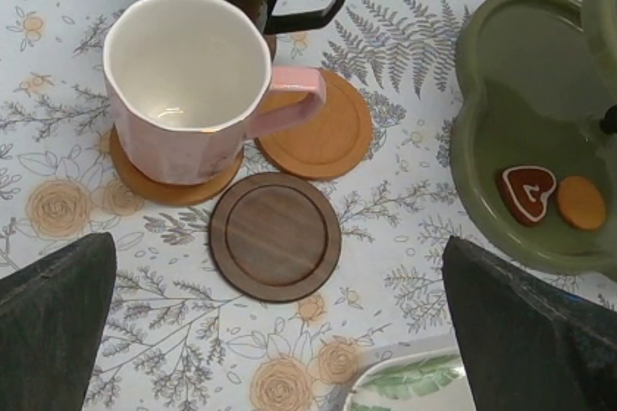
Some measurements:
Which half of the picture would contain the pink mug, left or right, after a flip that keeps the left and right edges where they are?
Left
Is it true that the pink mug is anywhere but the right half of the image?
Yes
